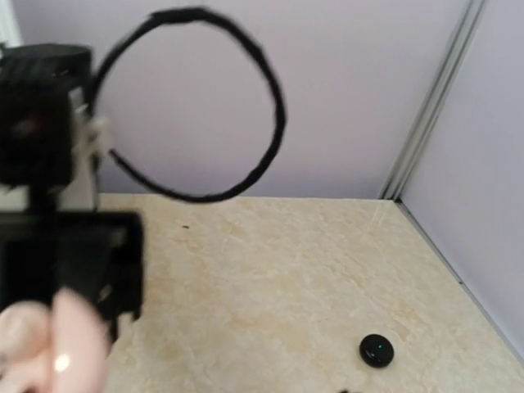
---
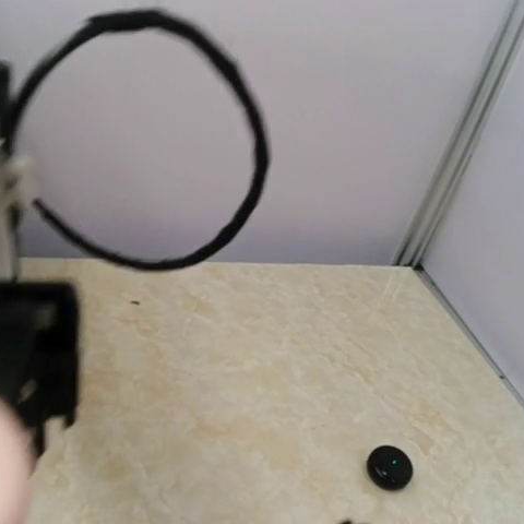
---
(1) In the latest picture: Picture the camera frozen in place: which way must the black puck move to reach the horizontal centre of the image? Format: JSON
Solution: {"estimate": "left"}
